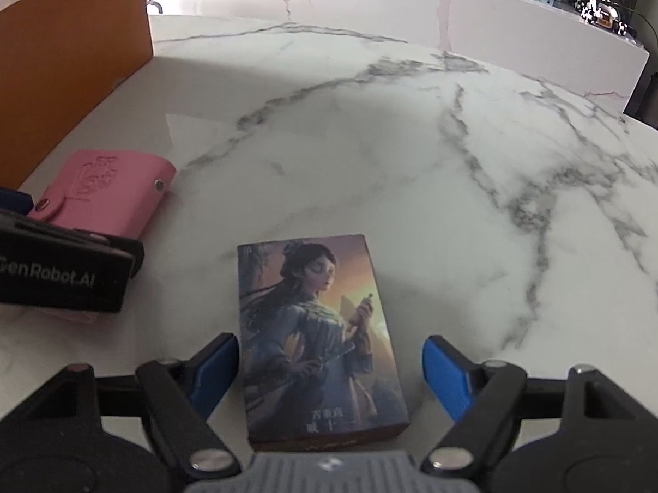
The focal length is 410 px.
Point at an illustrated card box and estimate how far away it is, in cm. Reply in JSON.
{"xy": [318, 364], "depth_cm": 14.3}
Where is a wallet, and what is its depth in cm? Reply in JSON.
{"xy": [103, 192], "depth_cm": 19.1}
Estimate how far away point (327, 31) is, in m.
0.401
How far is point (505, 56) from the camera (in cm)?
124.6
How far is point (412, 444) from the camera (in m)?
0.148
